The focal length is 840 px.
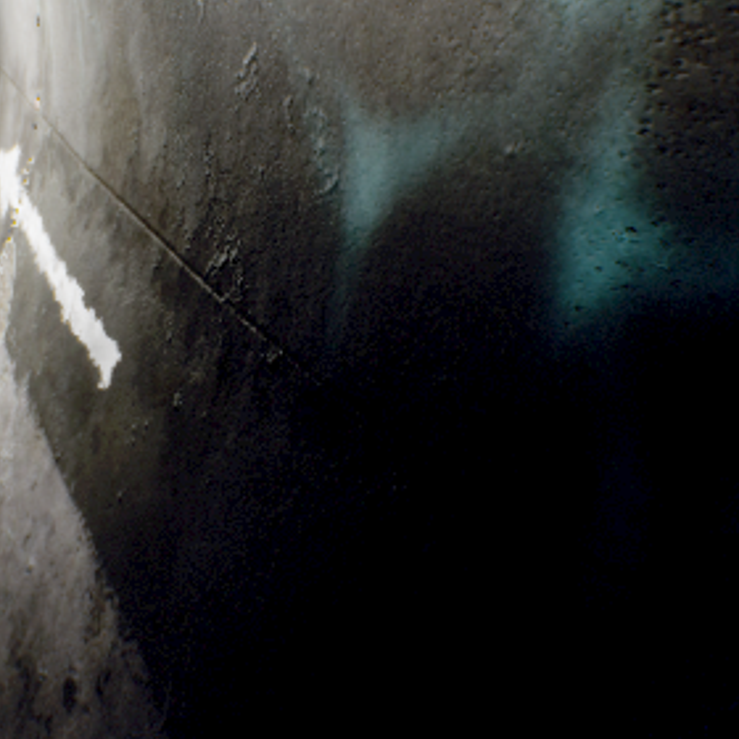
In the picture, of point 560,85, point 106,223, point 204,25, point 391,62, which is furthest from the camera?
point 106,223

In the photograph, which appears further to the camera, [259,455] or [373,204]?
[259,455]

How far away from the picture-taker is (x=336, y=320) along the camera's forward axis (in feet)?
5.33

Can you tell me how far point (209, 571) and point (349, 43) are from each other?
47.2 inches

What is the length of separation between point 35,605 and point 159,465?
2.89 feet

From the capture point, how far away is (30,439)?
2971 millimetres

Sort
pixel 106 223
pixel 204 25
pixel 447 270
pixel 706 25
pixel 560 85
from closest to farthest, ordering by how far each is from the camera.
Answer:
pixel 706 25
pixel 560 85
pixel 447 270
pixel 204 25
pixel 106 223

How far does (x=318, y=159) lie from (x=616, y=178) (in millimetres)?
584

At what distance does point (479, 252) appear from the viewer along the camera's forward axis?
138 cm

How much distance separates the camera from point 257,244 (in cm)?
181

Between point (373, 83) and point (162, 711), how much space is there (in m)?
1.52

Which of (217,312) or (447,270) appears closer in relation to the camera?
(447,270)

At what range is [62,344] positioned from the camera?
2.88 m

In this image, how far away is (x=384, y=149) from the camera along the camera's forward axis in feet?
4.67

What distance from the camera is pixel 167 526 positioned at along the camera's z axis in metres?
2.09

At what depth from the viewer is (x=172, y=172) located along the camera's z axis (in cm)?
216

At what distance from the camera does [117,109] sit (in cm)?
251

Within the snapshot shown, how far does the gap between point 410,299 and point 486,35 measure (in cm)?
46

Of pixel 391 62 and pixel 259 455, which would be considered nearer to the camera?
pixel 391 62

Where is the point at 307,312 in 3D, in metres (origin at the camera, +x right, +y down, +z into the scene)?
(-0.13, -0.12, 1.70)

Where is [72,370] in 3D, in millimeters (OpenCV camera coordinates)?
(-1015, 2, 2753)

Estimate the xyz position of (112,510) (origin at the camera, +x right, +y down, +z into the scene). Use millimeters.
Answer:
(-735, 395, 2336)

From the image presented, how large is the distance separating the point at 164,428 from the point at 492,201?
1.17 m
